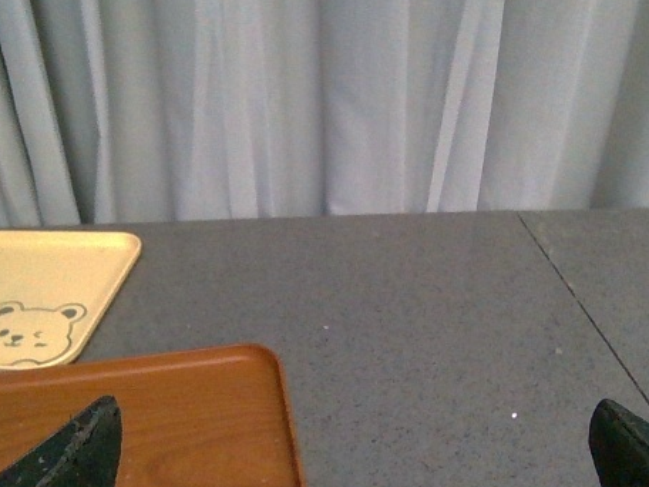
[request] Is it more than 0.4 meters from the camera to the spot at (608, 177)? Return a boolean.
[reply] true
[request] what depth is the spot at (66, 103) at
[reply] 0.633 meters
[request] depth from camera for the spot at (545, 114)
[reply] 0.634 meters
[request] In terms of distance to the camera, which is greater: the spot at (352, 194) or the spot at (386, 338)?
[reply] the spot at (352, 194)
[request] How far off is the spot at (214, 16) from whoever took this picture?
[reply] 0.568 meters
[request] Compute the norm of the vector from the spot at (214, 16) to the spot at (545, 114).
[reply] 0.364 meters
